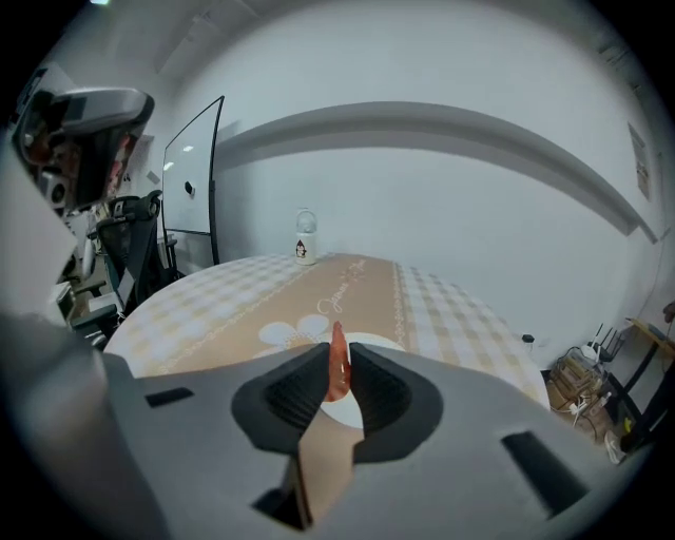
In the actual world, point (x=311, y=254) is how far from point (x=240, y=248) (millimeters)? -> Roughly 934mm.
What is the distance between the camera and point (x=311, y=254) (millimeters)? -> Roughly 637mm.
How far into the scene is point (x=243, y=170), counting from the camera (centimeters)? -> Roughly 102.7cm.
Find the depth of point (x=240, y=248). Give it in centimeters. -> Roughly 122.4cm.
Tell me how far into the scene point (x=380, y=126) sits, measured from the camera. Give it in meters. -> Roughly 0.646m.
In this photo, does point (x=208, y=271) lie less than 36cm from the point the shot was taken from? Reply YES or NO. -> NO.
